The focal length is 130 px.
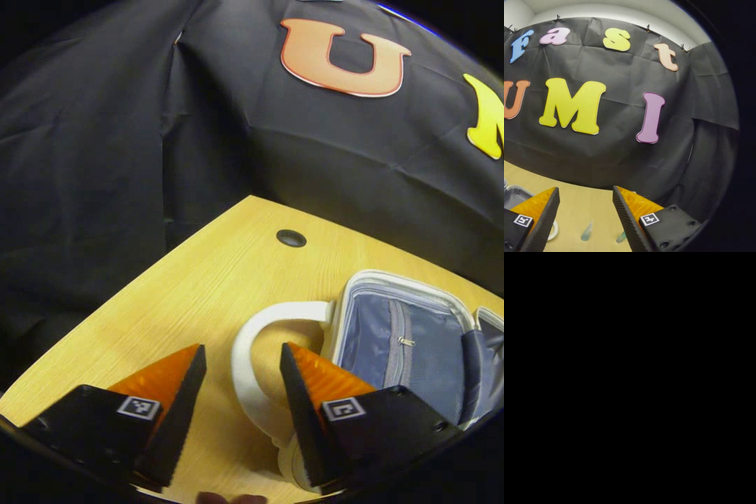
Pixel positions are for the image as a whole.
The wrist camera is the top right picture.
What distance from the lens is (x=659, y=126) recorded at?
793 mm

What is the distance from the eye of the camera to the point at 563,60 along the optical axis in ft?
2.194

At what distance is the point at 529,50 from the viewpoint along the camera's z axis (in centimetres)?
62.6

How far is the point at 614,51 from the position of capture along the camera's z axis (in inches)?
29.44

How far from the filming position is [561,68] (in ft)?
2.201

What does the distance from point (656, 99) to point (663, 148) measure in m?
0.361

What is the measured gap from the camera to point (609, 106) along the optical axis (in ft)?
2.319

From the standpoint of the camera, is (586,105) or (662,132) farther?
(662,132)

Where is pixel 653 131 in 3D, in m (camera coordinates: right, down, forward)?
(0.143, 0.034, 0.759)

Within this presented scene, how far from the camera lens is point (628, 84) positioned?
2.465ft

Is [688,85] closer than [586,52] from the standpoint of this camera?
No

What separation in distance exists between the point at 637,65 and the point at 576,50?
1.463ft

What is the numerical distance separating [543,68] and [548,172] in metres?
0.845

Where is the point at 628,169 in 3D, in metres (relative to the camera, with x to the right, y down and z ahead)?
(0.006, 0.308, 0.759)

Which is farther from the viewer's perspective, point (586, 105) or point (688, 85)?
point (688, 85)

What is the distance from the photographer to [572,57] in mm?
685

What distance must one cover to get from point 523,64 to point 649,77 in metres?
0.972
